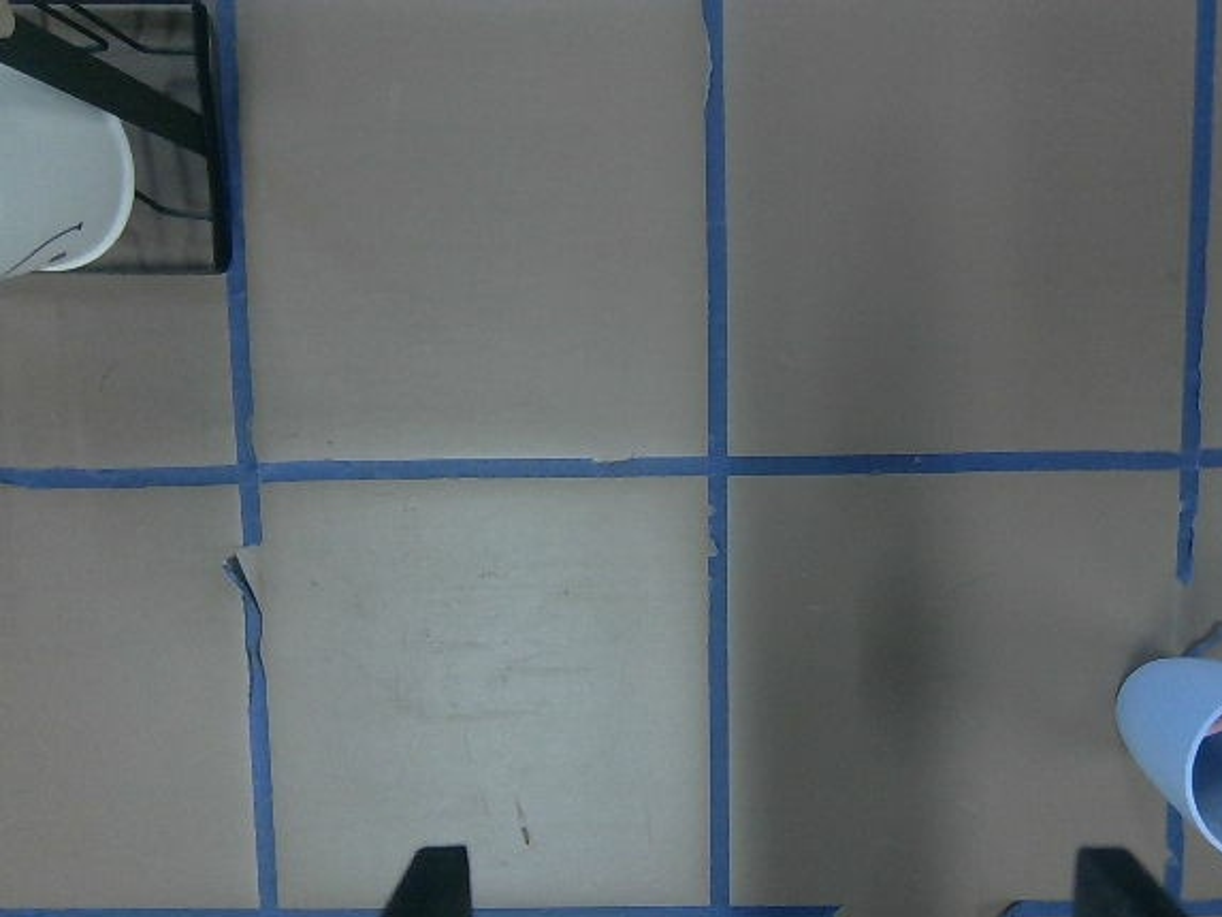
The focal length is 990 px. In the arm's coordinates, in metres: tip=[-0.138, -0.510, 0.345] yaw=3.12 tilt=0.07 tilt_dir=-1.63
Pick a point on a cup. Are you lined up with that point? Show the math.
Cup: pixel (65, 150)
Where the gripper would land: (716, 596)
Offset right in the image ≈ -0.254 m
Offset up in the image ≈ 0.196 m
Image right, in the arm's axes = (cos(yaw), sin(yaw)) = (cos(3.12), sin(3.12)) = (-1.000, 0.022)
Image up, in the arm's axes = (-sin(yaw), cos(yaw)) = (-0.022, -1.000)
Move = offset right × image right + offset up × image up = -0.254 × (-1.000, 0.022) + 0.196 × (-0.022, -1.000) = (0.250, -0.202) m
Goal = tip + move = (-0.138, -0.510) + (0.250, -0.202) = (0.112, -0.712) m
Length of the move = √(0.250² + (-0.202)²) = 0.321 m
Lined up (within 0.02 m)? 0.321 ≥ 0.02, so no
